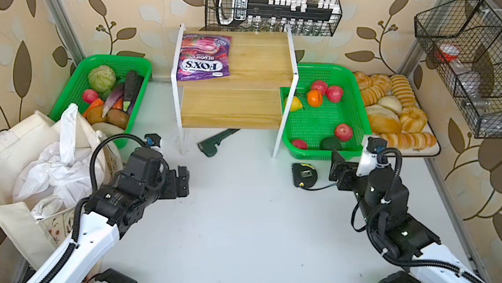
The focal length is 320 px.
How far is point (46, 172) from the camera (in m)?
0.730
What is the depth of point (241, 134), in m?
1.075
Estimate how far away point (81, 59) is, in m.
1.161
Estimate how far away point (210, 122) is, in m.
0.903
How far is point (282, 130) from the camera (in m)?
0.896
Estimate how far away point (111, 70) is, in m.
1.148
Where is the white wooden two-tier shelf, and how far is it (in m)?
(219, 80), 0.764 m
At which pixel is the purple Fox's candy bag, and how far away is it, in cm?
(197, 59), 78.0 cm
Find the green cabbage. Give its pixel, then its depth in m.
(101, 78), 1.125 m
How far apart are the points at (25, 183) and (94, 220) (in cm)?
32.5
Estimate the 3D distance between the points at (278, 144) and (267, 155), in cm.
8.5
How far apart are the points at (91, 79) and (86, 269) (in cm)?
78.2
